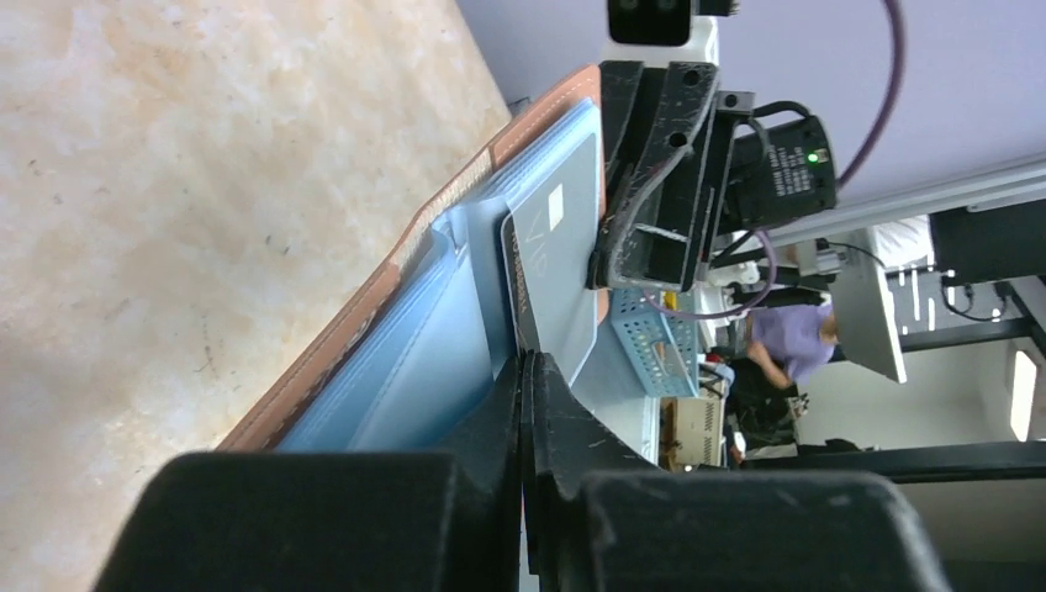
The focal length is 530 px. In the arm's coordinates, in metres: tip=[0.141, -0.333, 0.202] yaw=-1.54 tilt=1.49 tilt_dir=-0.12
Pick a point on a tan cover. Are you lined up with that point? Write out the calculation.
Tan cover: at (274, 413)
Going straight down, the gripper lands at: (153, 449)
Offset right in the image ≈ -0.073 m, ignoring height (the point only appears right of the landing spot because of the viewpoint)
Offset up in the image ≈ -0.035 m, ignoring height (the point only appears above the landing spot because of the viewpoint)
Image right, in the arm's axes = (cos(yaw), sin(yaw)) = (cos(-1.54), sin(-1.54)) = (0.031, -1.000)
Image up, in the arm's axes = (-sin(yaw), cos(yaw)) = (1.000, 0.031)
Move = offset right × image right + offset up × image up = -0.073 × (0.031, -1.000) + (-0.035) × (1.000, 0.031) = (-0.037, 0.072) m
Target = tip + move = (0.141, -0.333) + (-0.037, 0.072) = (0.104, -0.261) m
Distance to move = √((-0.037)² + 0.072²) = 0.081 m
Lined up (within 0.02 m)? 0.081 ≥ 0.02, so no
